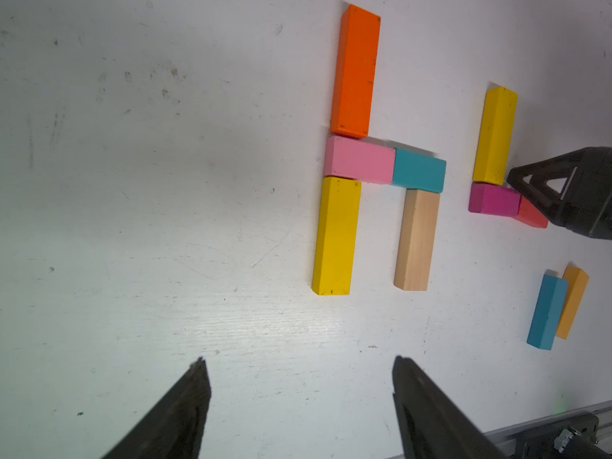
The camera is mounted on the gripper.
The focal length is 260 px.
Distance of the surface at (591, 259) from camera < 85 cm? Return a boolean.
True
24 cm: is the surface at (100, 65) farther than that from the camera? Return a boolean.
False
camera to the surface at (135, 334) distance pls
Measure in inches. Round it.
7 in
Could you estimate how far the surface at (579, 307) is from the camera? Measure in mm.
374 mm
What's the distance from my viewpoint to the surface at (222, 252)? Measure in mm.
189 mm
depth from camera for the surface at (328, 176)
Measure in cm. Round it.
21 cm
